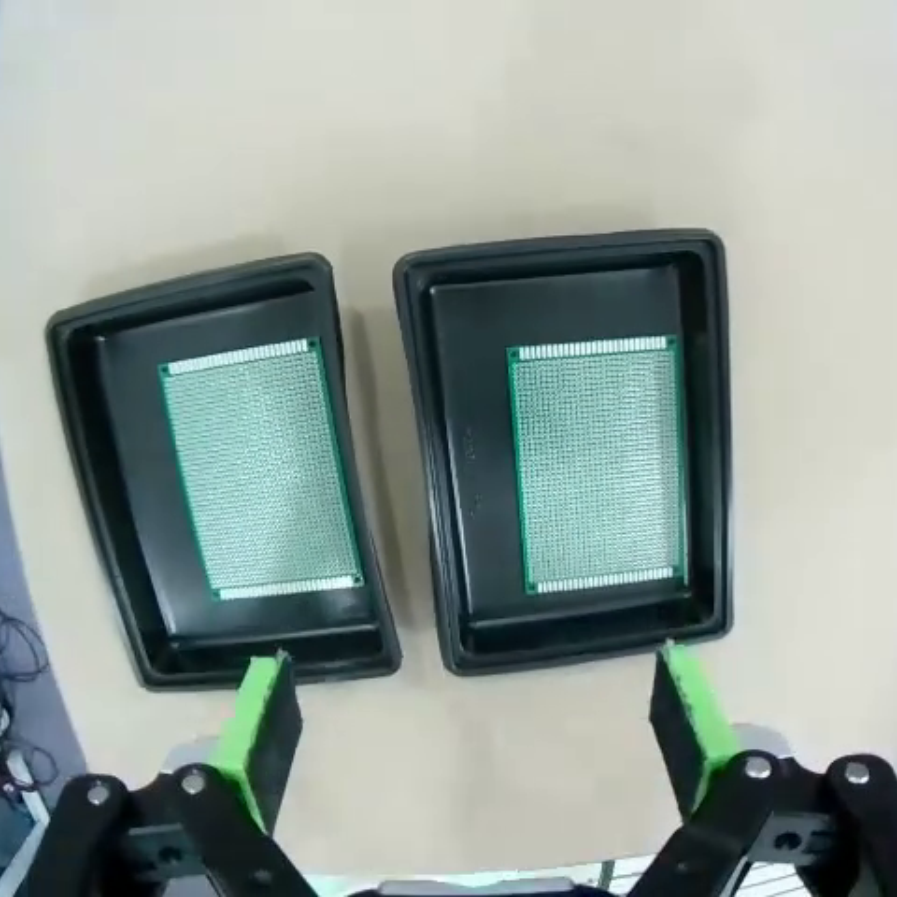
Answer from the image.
### What size is the speckled green circuit board along its longest edge?
12.0 cm

### width check, the speckled green circuit board vs 4 cm: is it wider
Reply YES or NO.
YES

### Depth estimate for the speckled green circuit board, please.
31.4 cm

